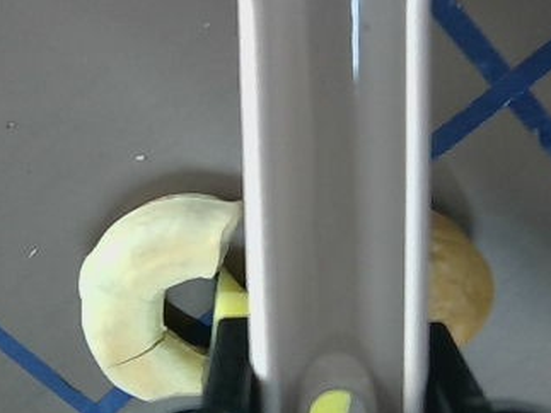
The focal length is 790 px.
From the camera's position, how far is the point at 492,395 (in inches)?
13.31

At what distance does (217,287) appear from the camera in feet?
0.986

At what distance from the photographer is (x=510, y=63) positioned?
0.288 m

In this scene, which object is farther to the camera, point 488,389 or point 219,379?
point 488,389

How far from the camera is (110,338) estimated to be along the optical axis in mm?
307

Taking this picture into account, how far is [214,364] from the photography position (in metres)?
0.137

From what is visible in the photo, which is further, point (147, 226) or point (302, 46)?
point (147, 226)

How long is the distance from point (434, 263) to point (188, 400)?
190 mm

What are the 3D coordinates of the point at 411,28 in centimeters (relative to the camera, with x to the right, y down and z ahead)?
(2.5, -3.2, 14.3)

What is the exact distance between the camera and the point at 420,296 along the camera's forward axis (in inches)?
5.63

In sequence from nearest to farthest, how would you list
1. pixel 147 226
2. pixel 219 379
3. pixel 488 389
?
pixel 219 379 → pixel 147 226 → pixel 488 389

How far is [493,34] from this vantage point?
285mm

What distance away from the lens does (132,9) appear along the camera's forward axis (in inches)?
11.12

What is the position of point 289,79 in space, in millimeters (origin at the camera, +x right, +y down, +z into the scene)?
(2, -23, 144)

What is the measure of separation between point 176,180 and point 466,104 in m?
0.114

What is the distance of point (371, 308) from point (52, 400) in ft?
0.765

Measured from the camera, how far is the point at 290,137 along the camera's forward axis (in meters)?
0.145

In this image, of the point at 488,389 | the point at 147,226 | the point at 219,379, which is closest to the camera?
the point at 219,379

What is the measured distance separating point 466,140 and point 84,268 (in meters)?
0.154

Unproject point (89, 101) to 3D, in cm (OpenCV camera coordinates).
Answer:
(-7.0, -3.9, 29.5)

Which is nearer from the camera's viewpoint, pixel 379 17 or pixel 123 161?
pixel 379 17

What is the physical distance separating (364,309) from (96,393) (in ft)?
0.721

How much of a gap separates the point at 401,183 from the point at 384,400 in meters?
0.040
